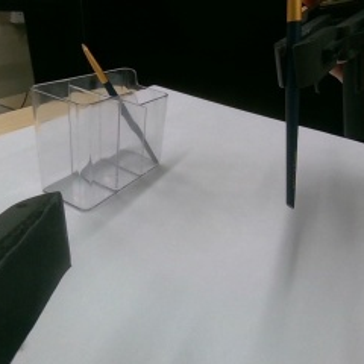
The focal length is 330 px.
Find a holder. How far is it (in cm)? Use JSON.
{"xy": [99, 143], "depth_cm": 27.6}
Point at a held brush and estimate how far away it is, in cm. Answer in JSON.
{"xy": [290, 120], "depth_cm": 19.1}
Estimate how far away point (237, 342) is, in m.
0.207
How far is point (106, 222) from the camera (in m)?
0.289
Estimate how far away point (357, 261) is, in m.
0.290
